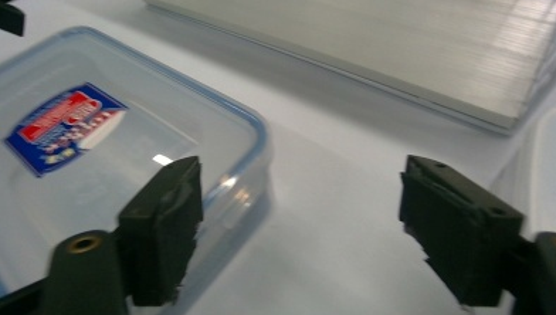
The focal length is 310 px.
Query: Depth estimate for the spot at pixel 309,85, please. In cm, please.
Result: ~25.8 cm.
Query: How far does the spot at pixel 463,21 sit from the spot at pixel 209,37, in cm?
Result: ~23.4 cm.
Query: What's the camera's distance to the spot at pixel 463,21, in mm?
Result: ~259 mm.
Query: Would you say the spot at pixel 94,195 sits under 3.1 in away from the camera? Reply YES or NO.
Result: NO.
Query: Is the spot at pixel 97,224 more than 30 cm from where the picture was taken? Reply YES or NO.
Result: NO.
